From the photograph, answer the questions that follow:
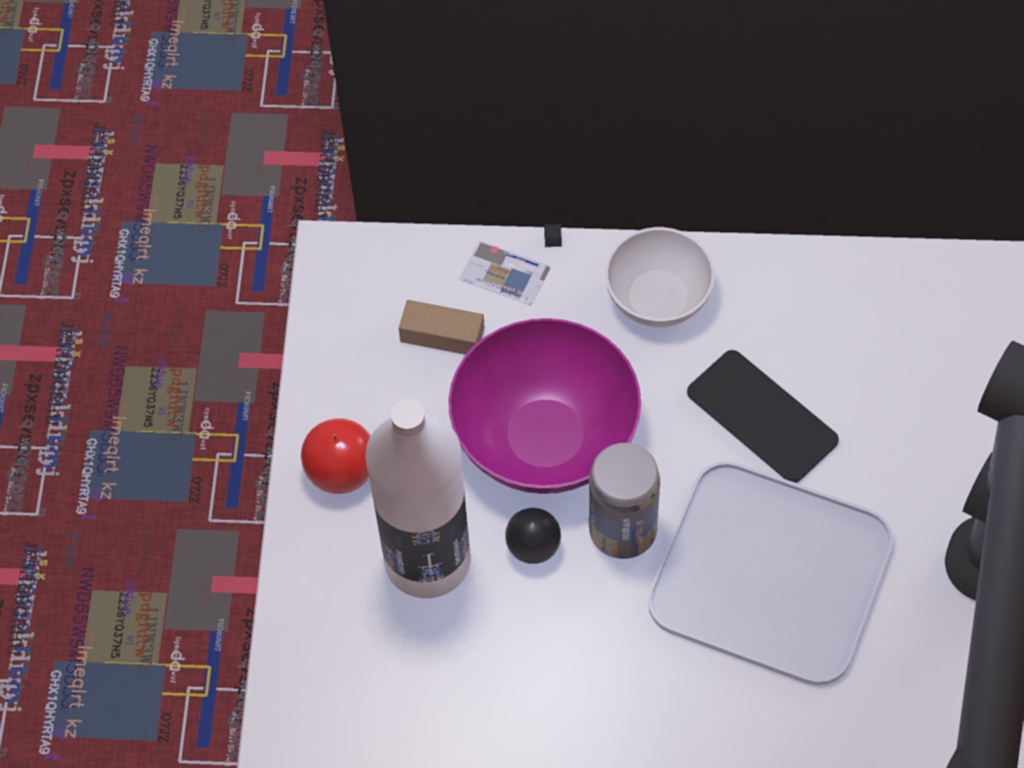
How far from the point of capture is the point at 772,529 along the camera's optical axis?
2.388 metres

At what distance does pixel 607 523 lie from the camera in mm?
2311

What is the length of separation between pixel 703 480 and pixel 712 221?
836mm

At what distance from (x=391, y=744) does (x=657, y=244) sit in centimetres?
61.5

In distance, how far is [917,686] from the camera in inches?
90.79

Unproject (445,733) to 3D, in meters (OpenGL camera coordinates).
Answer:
(-0.065, -0.340, -2.295)

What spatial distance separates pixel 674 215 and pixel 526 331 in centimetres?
78.2

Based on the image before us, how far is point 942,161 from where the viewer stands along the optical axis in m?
3.035

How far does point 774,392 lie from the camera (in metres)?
2.458

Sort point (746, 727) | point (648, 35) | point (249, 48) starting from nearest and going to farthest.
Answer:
1. point (746, 727)
2. point (648, 35)
3. point (249, 48)

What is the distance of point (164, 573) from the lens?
315.3cm

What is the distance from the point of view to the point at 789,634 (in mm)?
2333

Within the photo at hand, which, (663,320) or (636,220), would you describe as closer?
(663,320)

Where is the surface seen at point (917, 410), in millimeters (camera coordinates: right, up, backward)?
(421, -28, -2453)

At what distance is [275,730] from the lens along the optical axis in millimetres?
2301

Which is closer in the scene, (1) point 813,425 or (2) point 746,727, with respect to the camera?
(2) point 746,727

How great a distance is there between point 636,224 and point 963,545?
98.2 cm
